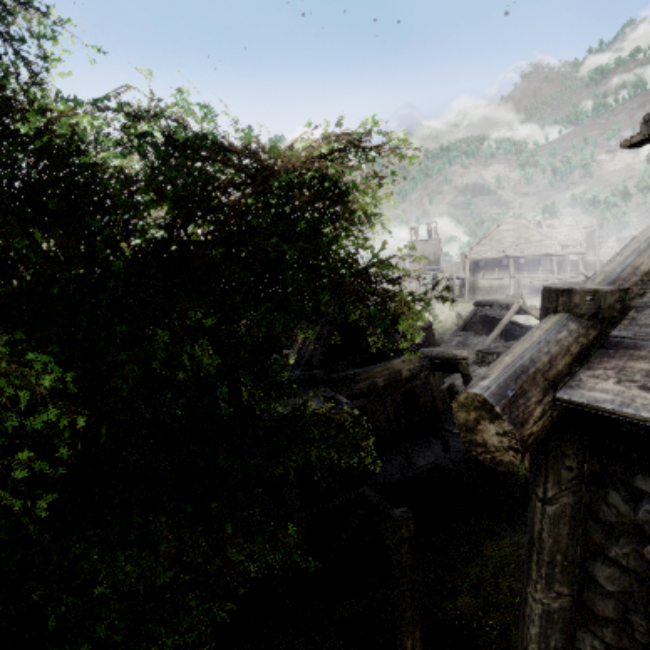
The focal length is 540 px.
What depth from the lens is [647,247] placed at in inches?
138

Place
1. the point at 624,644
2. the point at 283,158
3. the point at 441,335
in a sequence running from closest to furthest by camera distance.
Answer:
the point at 624,644
the point at 283,158
the point at 441,335

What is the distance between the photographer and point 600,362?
2878 mm

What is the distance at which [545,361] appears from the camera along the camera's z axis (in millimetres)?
3041

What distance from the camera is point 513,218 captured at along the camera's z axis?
2124 inches

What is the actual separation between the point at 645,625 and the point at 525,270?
52.6 meters

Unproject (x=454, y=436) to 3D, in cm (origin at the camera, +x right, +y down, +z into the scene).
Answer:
(488, 412, 1924)

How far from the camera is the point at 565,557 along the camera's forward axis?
3.42 m

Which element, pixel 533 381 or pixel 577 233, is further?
pixel 577 233

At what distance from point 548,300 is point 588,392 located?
83 centimetres

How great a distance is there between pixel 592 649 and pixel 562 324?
222 centimetres

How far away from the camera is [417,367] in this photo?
19.9 meters

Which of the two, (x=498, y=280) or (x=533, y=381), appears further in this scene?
(x=498, y=280)

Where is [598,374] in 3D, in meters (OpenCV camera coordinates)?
(1.54, 0.28, 2.80)

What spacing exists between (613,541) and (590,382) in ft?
4.00

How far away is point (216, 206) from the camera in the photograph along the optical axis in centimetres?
539

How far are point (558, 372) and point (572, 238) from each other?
245ft

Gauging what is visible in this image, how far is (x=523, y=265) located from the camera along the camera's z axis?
53.8 m

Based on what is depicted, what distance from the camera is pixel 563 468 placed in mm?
3357

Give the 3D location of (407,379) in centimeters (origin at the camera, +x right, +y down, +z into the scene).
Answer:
(323, 205, 1988)

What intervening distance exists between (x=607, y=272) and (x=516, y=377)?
1.15 metres

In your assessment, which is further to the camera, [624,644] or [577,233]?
[577,233]

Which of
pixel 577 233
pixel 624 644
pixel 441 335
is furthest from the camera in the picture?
pixel 577 233
